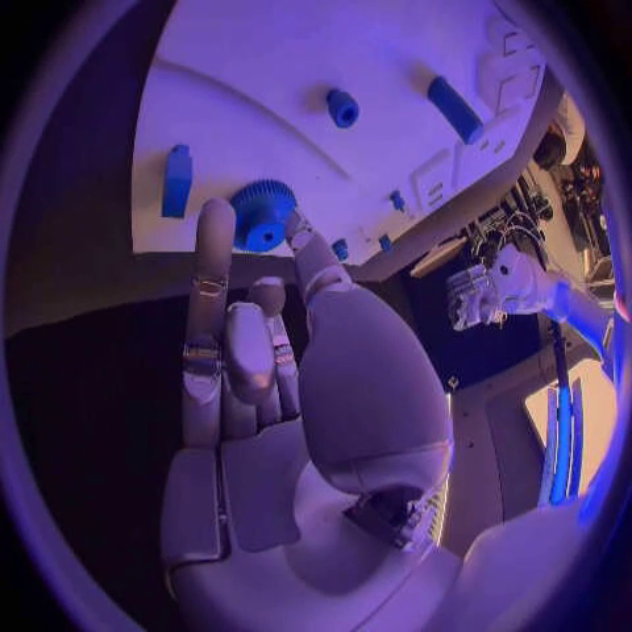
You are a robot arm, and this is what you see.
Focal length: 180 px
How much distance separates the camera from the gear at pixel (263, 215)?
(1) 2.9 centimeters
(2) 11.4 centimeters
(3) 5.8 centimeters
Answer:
(2)
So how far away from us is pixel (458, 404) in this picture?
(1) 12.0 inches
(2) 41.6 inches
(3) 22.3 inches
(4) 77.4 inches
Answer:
(4)
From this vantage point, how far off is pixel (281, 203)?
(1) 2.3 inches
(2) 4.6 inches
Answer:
(2)
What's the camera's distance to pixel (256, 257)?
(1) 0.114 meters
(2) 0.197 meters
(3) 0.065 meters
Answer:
(2)
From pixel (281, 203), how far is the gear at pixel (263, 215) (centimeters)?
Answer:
1.4 centimeters
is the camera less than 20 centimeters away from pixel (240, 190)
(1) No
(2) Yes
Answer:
(2)
